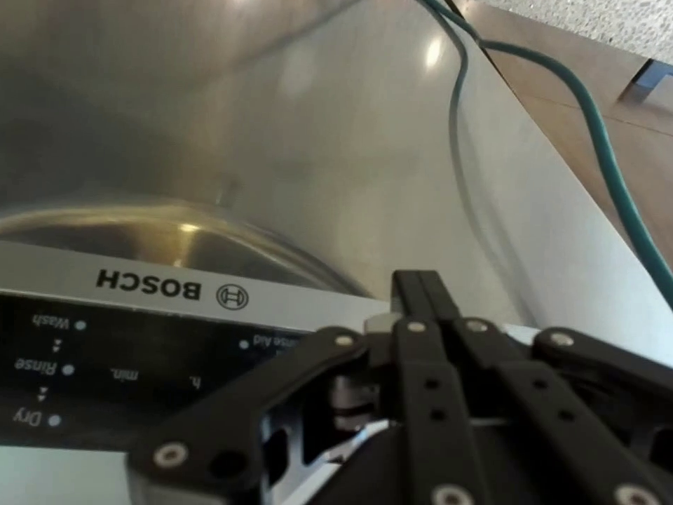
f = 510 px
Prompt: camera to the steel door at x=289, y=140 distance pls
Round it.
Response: Approx. 0.32 m

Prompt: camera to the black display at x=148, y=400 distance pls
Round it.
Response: Approx. 0.15 m

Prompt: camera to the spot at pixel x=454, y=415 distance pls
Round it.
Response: Approx. 0.09 m

